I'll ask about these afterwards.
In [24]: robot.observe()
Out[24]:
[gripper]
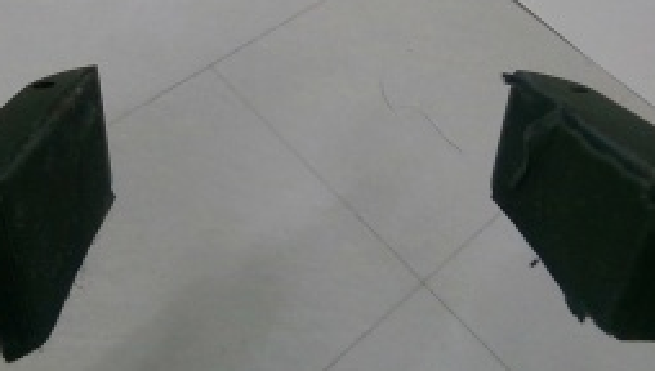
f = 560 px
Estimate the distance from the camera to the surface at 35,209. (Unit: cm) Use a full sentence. Looking through the camera, the surface at 35,209 is about 7.6 centimeters away.
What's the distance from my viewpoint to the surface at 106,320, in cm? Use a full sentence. The range from the camera to the surface at 106,320 is 13.3 centimeters.
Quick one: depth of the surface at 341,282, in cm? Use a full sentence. In camera coordinates, the surface at 341,282 has a depth of 14.6 centimeters.
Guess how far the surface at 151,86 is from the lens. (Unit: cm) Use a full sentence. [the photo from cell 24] The camera is separated from the surface at 151,86 by 16.9 centimeters.
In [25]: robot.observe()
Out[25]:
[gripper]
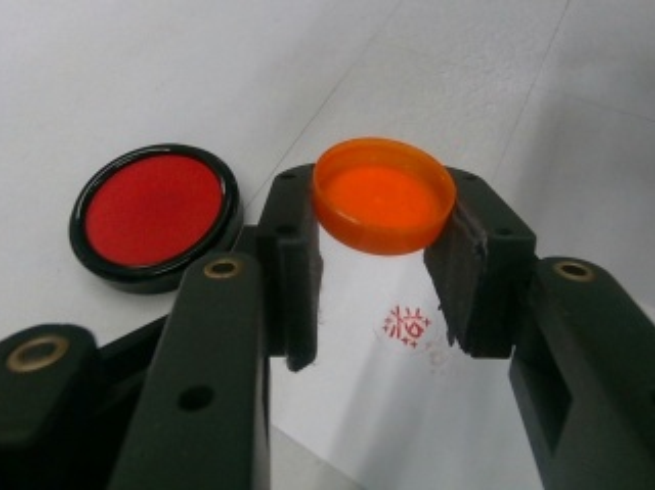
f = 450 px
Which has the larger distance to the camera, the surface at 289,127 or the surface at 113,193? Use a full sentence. Of the surface at 289,127 and the surface at 113,193, the more distant from the viewpoint is the surface at 289,127.
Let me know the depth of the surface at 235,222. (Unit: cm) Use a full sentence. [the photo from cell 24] The range from the camera to the surface at 235,222 is 15.0 centimeters.
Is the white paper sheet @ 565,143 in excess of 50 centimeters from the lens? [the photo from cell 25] no
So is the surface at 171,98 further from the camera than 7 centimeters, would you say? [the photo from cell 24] yes
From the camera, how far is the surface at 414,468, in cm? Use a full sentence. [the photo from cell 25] The photo places the surface at 414,468 at a depth of 13.9 centimeters.
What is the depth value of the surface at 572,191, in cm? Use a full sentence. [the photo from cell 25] In camera coordinates, the surface at 572,191 has a depth of 19.1 centimeters.
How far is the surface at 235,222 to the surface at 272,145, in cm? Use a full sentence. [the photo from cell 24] The surface at 235,222 and the surface at 272,145 are 2.7 centimeters apart.
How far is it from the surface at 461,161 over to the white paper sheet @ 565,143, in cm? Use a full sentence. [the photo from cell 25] The distance from the surface at 461,161 to the white paper sheet @ 565,143 is 5.2 centimeters.
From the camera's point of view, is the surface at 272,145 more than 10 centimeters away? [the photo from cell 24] yes
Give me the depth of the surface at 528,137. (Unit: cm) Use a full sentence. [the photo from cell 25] The surface at 528,137 appears at a camera distance of 20.8 centimeters.
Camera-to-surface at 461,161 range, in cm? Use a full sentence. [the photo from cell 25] The surface at 461,161 appears at a camera distance of 20.2 centimeters.
